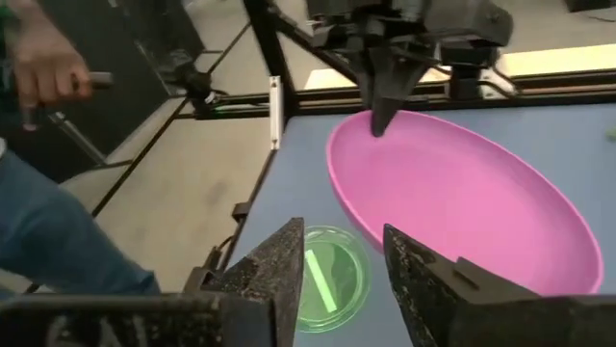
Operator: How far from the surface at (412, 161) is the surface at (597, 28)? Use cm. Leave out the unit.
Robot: 243.1
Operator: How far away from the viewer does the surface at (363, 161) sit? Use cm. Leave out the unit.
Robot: 26.6
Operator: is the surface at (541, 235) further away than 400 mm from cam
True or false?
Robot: False
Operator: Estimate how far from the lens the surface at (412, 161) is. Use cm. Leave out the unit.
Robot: 28.4
